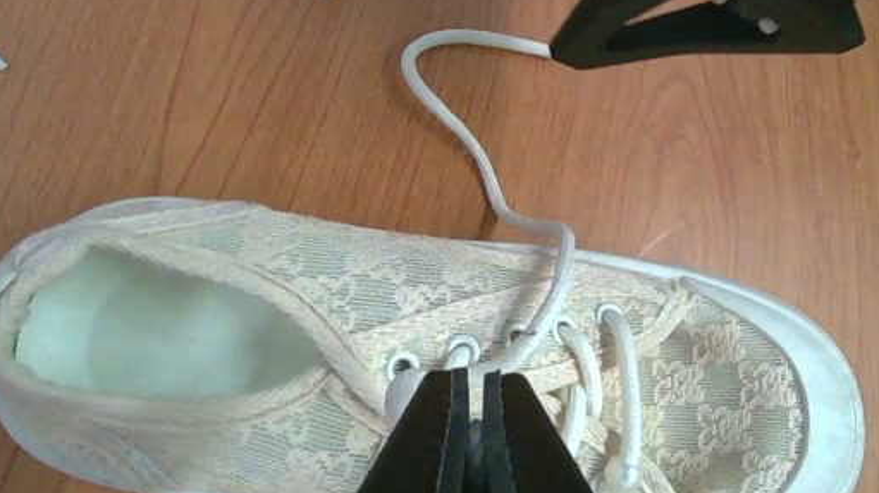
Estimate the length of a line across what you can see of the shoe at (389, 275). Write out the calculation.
Actual size ≈ 21.2 cm
Endpoints: (60, 225), (833, 344)
Apparent size = sqrt((833 - 60)^2 + (344 - 225)^2) = 782 px
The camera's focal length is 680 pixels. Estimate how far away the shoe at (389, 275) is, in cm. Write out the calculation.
Depth = focal length * actual size / apparent size = 680 * 21.2 / 782 = 18.4 cm
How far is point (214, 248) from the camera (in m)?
0.157
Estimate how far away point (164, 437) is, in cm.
14.3
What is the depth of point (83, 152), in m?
0.223
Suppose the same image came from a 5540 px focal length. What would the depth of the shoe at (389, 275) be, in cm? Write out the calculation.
Depth = focal length * actual size / apparent size = 5540 * 21.2 / 782 = 150.2 cm
